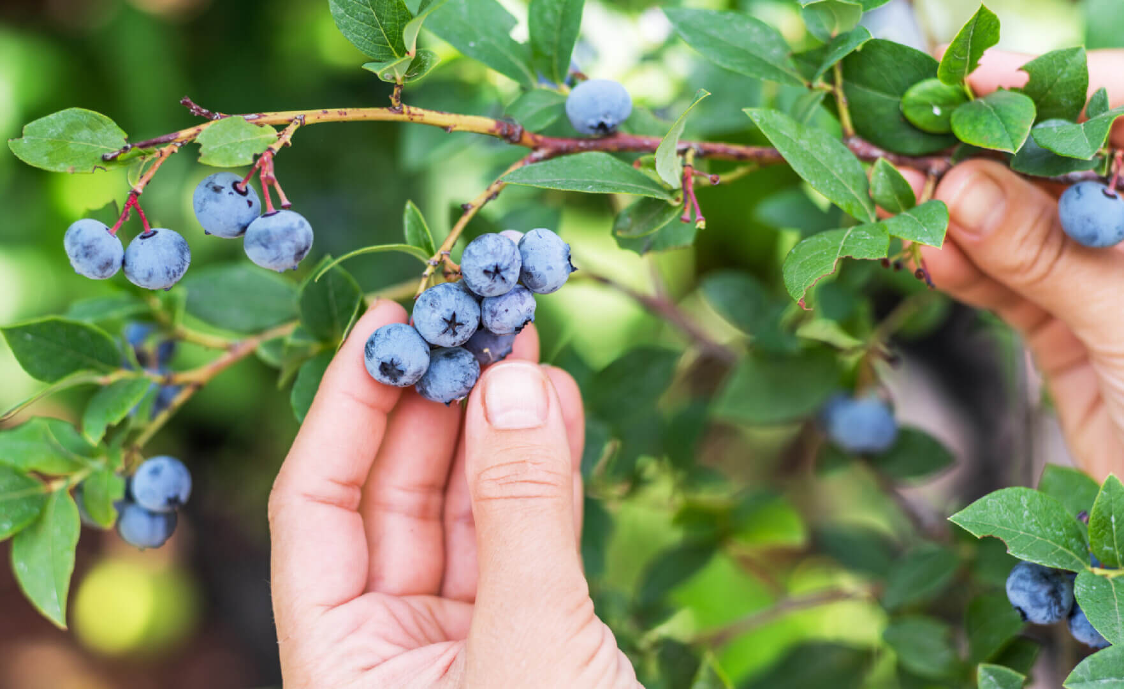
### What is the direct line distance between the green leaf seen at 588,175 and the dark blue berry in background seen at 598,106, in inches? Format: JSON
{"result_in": 1.2}

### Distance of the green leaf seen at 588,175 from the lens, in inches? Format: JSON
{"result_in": 8.7}

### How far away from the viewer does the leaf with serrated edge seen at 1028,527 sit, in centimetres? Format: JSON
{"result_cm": 22.3}

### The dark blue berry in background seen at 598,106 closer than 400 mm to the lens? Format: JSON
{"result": true}

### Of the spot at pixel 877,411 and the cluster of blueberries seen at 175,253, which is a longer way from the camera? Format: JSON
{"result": "spot at pixel 877,411"}

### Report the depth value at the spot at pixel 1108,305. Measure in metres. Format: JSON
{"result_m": 0.265}

